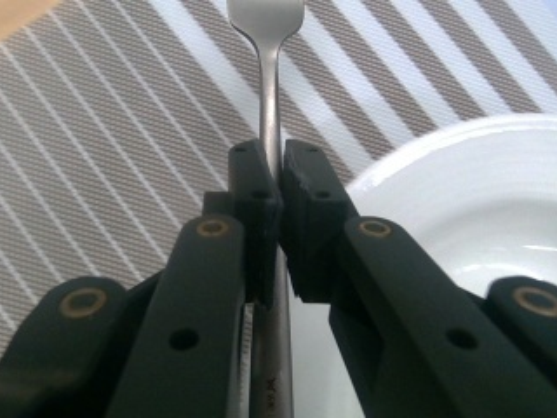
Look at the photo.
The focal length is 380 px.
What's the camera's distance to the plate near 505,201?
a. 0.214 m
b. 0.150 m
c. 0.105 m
b
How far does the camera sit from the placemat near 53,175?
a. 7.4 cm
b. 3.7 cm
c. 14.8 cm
c
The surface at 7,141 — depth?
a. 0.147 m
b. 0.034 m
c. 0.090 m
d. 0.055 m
a
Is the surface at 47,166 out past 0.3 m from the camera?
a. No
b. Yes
a
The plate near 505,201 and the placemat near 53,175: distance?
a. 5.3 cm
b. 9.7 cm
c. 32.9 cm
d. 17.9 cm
d
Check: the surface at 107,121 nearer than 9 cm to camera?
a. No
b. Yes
a
